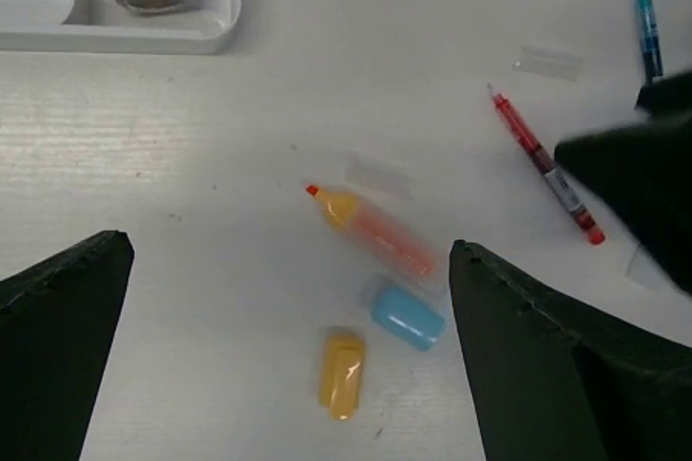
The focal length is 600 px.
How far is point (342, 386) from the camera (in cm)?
33.9
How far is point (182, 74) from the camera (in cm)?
33.3
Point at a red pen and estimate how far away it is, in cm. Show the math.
Pixel: (526, 138)
Endpoints: (489, 86), (600, 243)
Size in the image = √((600 − 489)² + (243 − 86)²) = 192 px
Physical size ≈ 12.1 cm
Depth = focal length × physical size / size in the image = 600 × 12.1 / 192 = 37.8 cm
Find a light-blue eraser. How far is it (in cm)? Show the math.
Pixel: (399, 310)
Endpoints: (377, 297), (438, 337)
Size in the image = √((438 − 377)² + (337 − 297)²) = 73 px
Physical size ≈ 4.3 cm
Depth = focal length × physical size / size in the image = 600 × 4.3 / 73 = 35.3 cm
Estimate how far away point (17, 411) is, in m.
0.10
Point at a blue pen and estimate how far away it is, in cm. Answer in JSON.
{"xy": [643, 2], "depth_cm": 37.6}
